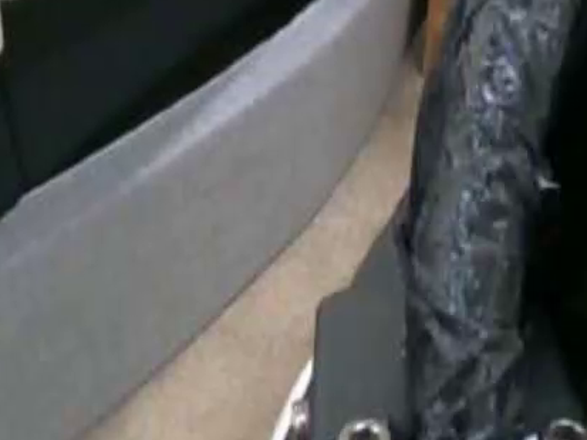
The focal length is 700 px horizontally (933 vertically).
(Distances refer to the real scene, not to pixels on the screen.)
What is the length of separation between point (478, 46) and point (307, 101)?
0.66 m

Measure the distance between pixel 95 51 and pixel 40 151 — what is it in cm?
7.3

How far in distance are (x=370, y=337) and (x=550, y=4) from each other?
0.05 meters

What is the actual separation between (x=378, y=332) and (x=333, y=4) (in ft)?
2.40

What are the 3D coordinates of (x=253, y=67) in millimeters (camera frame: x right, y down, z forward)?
(-37, -113, 708)

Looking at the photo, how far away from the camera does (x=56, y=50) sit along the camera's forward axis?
538 millimetres

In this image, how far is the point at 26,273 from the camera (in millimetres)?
544

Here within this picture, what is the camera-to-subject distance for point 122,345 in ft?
2.13

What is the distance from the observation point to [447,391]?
0.10 m

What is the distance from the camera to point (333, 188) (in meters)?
0.86

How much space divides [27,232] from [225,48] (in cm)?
24.2

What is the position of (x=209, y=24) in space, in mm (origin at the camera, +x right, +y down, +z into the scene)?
(-76, -137, 672)

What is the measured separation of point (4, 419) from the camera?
0.57 m

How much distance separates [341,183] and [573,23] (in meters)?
0.78

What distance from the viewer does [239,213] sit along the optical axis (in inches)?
28.34

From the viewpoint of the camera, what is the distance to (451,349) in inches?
3.81

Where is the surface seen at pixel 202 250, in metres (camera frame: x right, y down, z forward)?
(-0.087, 0.023, 0.691)

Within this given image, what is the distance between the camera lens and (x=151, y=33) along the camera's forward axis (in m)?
0.61
